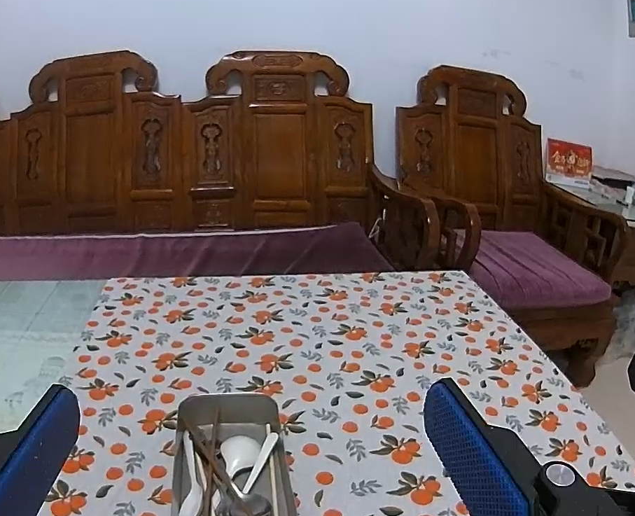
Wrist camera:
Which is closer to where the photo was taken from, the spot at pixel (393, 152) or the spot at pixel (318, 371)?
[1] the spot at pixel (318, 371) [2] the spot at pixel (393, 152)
[1]
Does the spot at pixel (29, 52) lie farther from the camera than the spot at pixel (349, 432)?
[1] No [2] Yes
[2]
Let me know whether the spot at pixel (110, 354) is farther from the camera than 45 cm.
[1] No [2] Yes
[2]
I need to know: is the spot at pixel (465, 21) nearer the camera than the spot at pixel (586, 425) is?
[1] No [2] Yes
[1]
